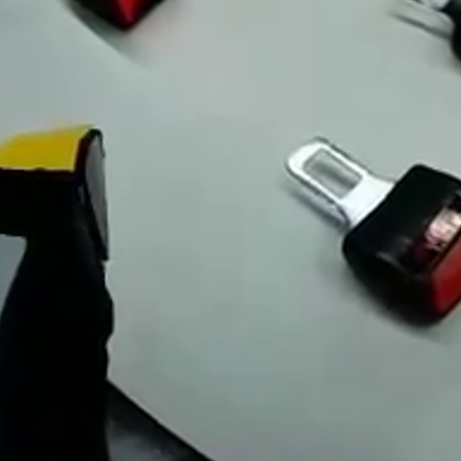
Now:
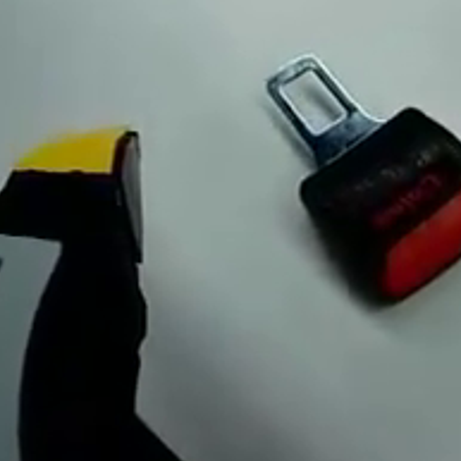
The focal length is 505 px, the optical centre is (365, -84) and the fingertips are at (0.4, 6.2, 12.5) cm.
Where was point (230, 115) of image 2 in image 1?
[256, 197]
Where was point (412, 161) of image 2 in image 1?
[429, 205]
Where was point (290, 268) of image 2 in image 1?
[338, 313]
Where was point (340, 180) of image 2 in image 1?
[377, 230]
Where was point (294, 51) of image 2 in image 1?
[304, 136]
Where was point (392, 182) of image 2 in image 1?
[419, 223]
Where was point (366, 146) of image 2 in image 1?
[387, 202]
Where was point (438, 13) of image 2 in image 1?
[410, 86]
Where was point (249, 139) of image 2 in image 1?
[279, 215]
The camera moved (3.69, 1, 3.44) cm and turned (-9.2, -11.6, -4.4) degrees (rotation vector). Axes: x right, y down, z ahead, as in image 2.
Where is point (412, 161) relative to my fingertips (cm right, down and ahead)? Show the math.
Match in image 1: (429, 205)
Lens distortion: large, but it has little effect on this depth
With the camera's turn undone = (429, 205) rotated by (9.2, 11.6, 4.4) degrees = (509, 122)
Parallax in x = 509 − 412 = 97 px
Pixels from centre = 509 − 365 = 144 px
Depth = (focal length × move right − pixels from centre × move ahead) ÷ parallax = (505 × 3.69 − 144 × 3.44) ÷ 97 = (1863.45 − 495.36) ÷ 97 = 1368.09 ÷ 97 = 14.1 cm
Right of the camera ≈ 1.4 cm
Down from the camera ≈ 7.6 cm
Offset = (right, down, depth) − fingertips = (1.4, 7.6, 14.1) − (0.4, 6.2, 12.5) = (1.0, 1.4, 1.6) cm
Is that point where the fingertips would close? maybe
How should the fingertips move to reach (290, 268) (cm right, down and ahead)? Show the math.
Match in image 1: (338, 313)
Lens distortion: large, but it has little effect on this depth
With the camera's turn undone = (338, 313) rotated by (9.2, 11.6, 4.4) degrees = (414, 198)
Parallax in x = 414 − 290 = 124 px
Pixels from centre = 414 − 365 = 49 px
Depth = (focal length × move right − pixels from centre × move ahead) ÷ parallax = (505 × 3.69 − 49 × 3.44) ÷ 124 = (1863.45 − 168.56) ÷ 124 = 1694.89 ÷ 124 = 13.7 cm
Right of the camera ≈ -2.5 cm
Down from the camera ≈ 11.8 cm
Offset = (right, down, depth) − fingertips = (-2.5, 11.8, 13.7) − (0.4, 6.2, 12.5) = (-2.9, 5.6, 1.2) cm
Is that point where the fingertips would close? no
